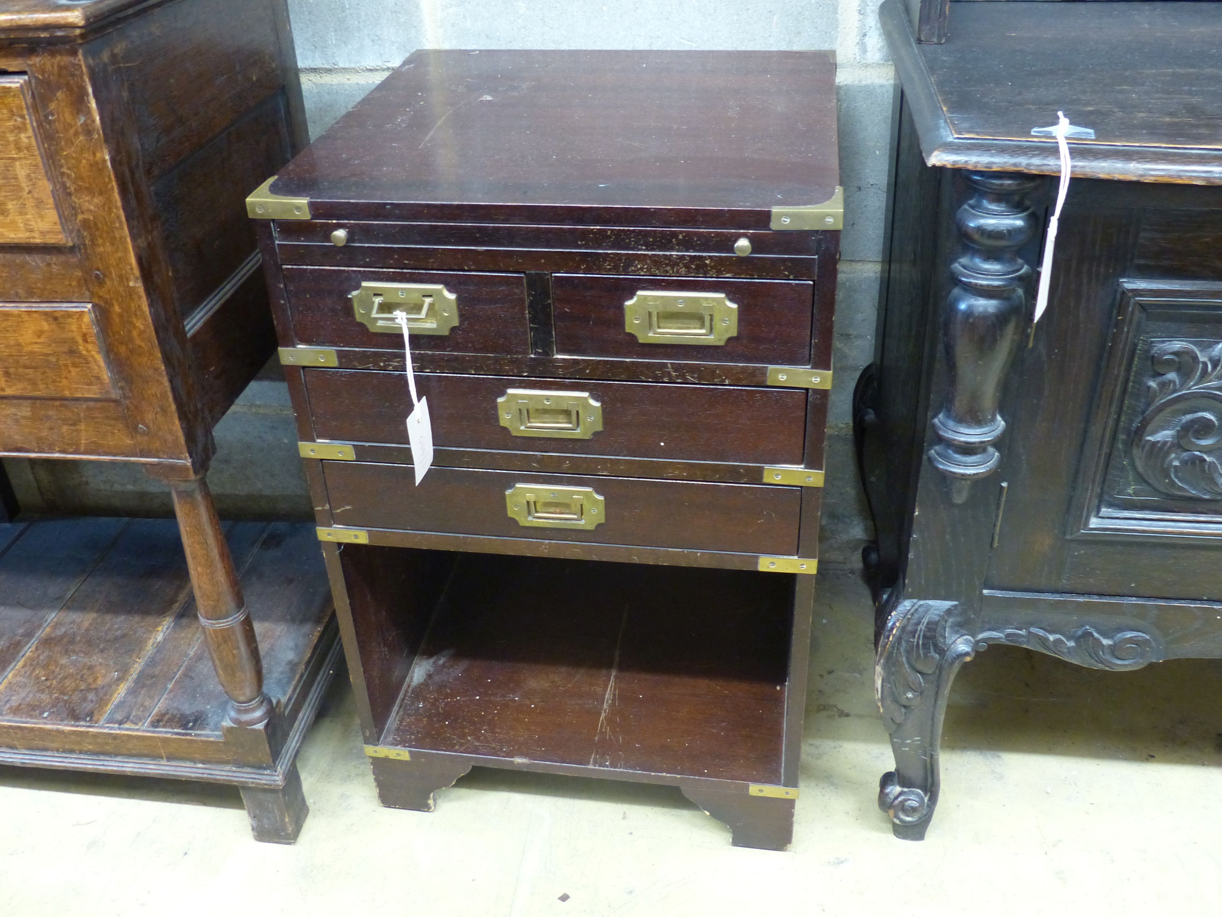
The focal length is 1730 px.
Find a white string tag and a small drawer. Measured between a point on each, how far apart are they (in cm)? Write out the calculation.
White string tag: pixel (1061, 199), depth ≈ 123.9 cm
Small drawer: pixel (565, 417), depth ≈ 140.2 cm
Difference in the image plane ≈ 39.1 cm
Depth difference = 140.2 - 123.9 = 16.3 cm
Distance = √(difference in the image plane² + depth difference²) = √(39.1² + 16.3²) = 42.4 cm
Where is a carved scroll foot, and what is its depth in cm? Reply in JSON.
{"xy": [917, 706], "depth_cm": 152.7}
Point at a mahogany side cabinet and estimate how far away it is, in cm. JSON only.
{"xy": [573, 412], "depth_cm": 139.3}
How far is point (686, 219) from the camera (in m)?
1.294
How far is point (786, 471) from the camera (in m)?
1.390
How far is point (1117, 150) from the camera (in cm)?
123.1
